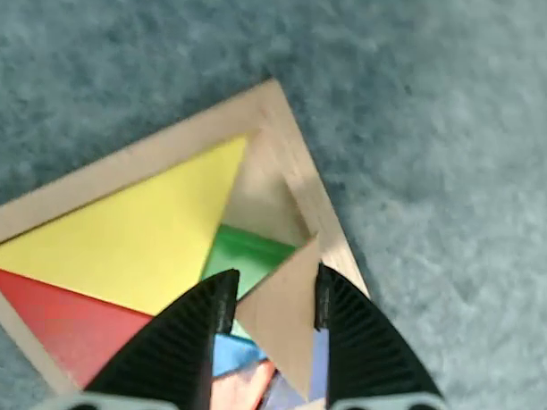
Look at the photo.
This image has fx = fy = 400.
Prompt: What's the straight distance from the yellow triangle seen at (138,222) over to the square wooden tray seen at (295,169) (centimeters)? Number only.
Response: 5.1

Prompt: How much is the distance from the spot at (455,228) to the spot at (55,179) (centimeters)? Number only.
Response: 13.3

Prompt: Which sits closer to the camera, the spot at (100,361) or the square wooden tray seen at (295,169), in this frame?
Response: square wooden tray seen at (295,169)

